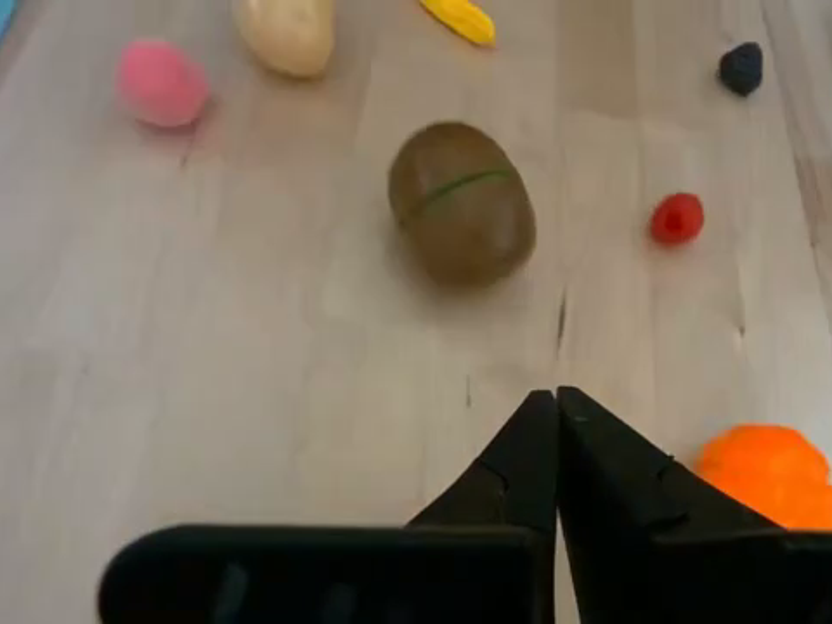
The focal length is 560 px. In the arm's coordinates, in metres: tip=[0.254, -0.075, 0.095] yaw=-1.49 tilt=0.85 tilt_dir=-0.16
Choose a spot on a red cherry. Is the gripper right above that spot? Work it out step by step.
Red cherry: at (680, 214)
Going straight down, the gripper lands at: (440, 498)
Gap right in the picture ~ 0.100 m
Gap up in the picture ~ 0.123 m
Picture right, in the arm's axes = (cos(yaw), sin(yaw)) = (cos(-1.49), sin(-1.49)) = (0.081, -0.997)
Picture up, in the arm's axes = (-sin(yaw), cos(yaw)) = (0.997, 0.081)
Move = gap right * picture right + gap up * picture up = 0.100 * (0.081, -0.997) + 0.123 * (0.997, 0.081) = (0.131, -0.090) m
Goal = tip + move = (0.254, -0.075) + (0.131, -0.090) = (0.385, -0.165) m
Distance to move = sqrt(0.131**2 + (-0.090)**2) = 0.159 m
Lined up (within 0.02 m)? 0.159 >= 0.02, so no
